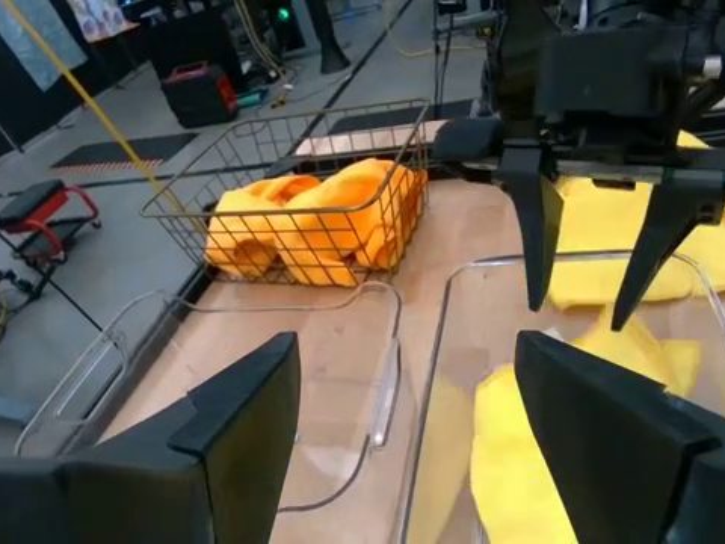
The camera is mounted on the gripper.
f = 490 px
**Question:** What's the z-distance of the point at x=259, y=363 from the camera in m? Tell me briefly.
**Answer:** The point at x=259, y=363 sits about 0.088 metres away.

**Question:** Tell me how far into the scene the point at x=527, y=316 sits, measured from the camera. In m, please. Tell me briefly.
**Answer:** I'd estimate 0.437 metres.

**Question:** Range to the point at x=644, y=41 in m? Tell me briefly.
**Answer:** Roughly 0.188 metres from the viewpoint.

**Question:** At what distance from the camera does the point at x=343, y=370 appear in m? Tell me briefly.
**Answer:** 0.447 metres or so.

